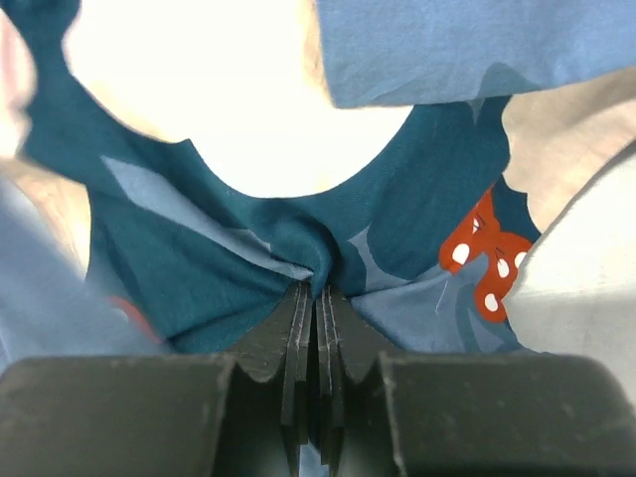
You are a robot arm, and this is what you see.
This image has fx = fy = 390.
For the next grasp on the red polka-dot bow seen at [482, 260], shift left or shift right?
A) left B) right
B
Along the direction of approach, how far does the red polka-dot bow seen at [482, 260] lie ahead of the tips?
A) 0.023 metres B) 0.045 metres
A
